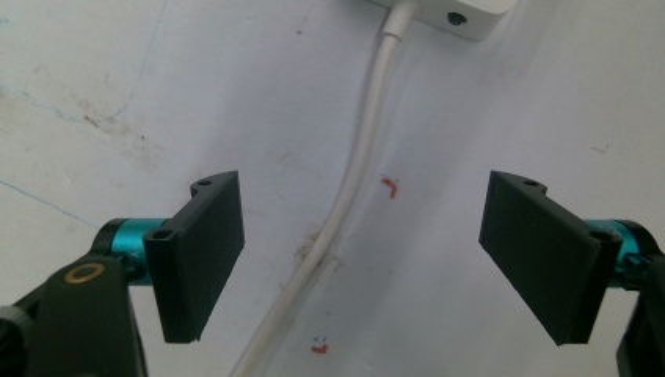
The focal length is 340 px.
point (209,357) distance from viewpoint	19.7 centimetres
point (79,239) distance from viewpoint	20.2 centimetres
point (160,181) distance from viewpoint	19.3 centimetres
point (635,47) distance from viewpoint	16.0 centimetres
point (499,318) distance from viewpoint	17.7 centimetres
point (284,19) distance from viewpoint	17.9 centimetres
